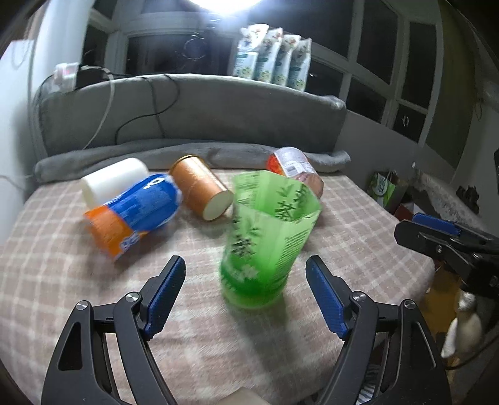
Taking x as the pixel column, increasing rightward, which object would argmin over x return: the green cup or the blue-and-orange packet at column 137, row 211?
the blue-and-orange packet
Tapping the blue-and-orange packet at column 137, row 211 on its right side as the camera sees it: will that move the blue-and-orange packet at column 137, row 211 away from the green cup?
yes
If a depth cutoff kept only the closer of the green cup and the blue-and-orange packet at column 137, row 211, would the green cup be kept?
yes
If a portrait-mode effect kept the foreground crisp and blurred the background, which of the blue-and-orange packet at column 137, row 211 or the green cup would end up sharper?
the green cup
